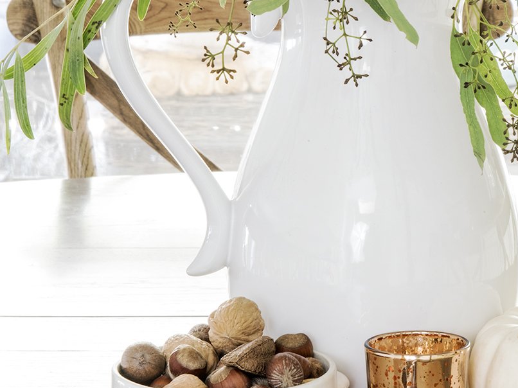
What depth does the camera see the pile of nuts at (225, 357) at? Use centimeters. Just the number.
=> 103.0
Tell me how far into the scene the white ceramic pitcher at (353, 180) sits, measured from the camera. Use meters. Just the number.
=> 1.095
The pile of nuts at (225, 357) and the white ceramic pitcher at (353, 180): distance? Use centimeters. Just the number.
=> 14.1
